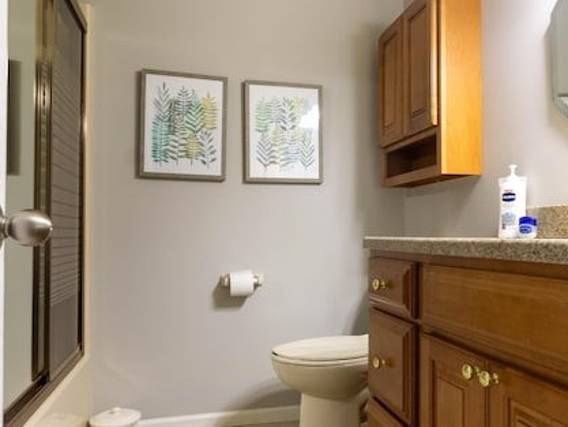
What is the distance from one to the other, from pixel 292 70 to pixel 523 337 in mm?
1909

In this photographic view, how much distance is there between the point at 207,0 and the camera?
223 cm

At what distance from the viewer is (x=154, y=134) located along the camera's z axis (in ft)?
7.00

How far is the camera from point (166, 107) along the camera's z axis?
7.05 feet

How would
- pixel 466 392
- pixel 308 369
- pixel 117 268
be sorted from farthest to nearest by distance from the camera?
pixel 117 268 → pixel 308 369 → pixel 466 392

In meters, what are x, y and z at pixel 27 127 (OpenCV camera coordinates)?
(-0.82, -0.28, 1.48)

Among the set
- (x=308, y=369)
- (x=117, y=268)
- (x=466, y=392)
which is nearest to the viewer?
(x=466, y=392)

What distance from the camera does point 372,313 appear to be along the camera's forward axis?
1.32m

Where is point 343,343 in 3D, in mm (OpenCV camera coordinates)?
(268, 573, 1895)

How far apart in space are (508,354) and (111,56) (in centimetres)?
209

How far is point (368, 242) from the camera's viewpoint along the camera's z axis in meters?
1.32

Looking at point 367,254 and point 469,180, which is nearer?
point 469,180

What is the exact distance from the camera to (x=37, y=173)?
4.87 ft

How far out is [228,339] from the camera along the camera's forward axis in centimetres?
217

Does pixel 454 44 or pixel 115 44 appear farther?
pixel 115 44

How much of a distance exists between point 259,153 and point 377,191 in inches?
27.0

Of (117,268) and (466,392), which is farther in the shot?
(117,268)

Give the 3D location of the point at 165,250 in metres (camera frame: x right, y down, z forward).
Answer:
(-0.57, 0.18, 2.14)

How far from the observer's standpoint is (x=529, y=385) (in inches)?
26.8

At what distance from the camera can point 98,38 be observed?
2118 millimetres

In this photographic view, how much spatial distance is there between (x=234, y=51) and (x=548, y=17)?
4.63ft

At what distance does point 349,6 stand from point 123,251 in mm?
1737

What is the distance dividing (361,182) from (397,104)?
19.1 inches
